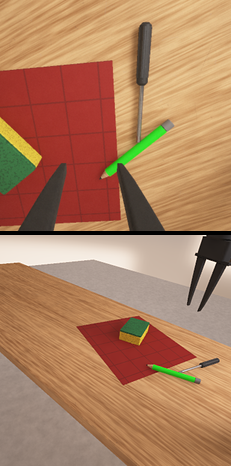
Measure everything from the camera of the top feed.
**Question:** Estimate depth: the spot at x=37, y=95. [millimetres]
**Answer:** 246 millimetres

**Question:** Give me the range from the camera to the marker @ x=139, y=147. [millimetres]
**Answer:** 268 millimetres

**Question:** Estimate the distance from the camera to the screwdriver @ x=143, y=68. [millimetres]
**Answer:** 238 millimetres

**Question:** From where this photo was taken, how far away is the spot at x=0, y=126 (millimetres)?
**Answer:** 233 millimetres

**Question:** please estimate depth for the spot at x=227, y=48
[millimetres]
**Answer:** 257 millimetres

